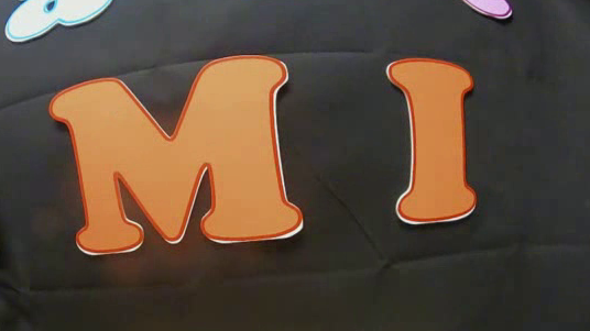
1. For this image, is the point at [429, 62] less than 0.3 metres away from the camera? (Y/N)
N
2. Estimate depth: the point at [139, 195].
Approximately 0.523 metres
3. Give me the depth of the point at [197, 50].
Approximately 0.523 metres
